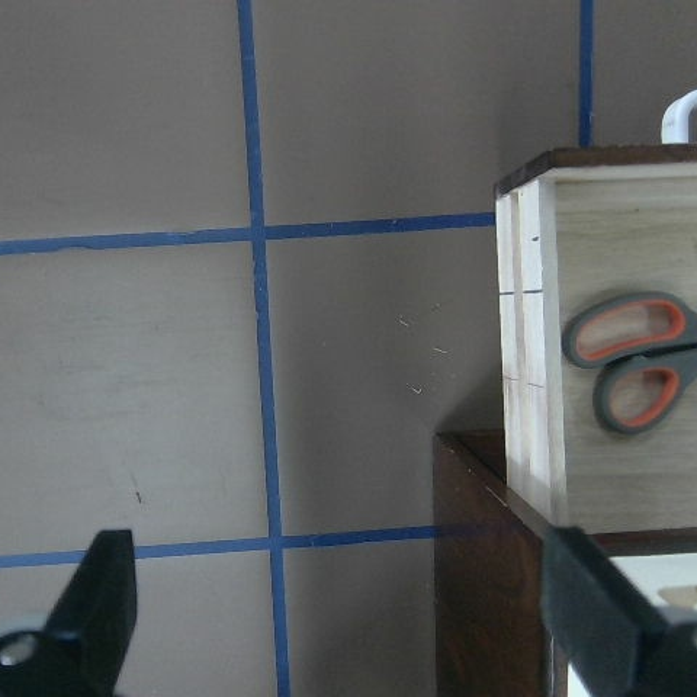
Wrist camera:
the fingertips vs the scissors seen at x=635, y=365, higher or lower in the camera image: lower
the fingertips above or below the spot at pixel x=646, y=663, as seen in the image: above
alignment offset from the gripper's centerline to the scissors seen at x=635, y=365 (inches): 7.7 to the right, 0.9 up
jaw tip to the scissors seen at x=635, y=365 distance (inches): 12.3
